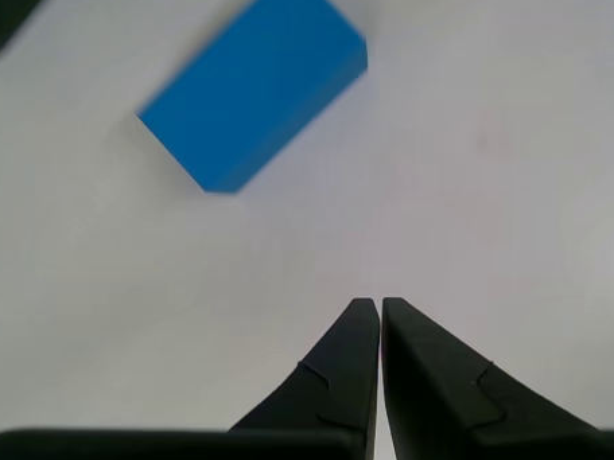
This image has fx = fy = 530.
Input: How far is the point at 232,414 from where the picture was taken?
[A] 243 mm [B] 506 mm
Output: [A]
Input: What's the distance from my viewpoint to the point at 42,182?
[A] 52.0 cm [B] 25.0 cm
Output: [B]
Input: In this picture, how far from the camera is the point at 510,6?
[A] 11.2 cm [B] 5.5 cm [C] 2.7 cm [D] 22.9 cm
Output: [D]
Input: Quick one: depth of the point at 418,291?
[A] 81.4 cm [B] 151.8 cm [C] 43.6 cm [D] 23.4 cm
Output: [D]
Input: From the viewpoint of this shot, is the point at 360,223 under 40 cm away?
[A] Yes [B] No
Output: [A]
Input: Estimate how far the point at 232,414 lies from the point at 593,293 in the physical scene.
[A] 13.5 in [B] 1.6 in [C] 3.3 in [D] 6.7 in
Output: [D]
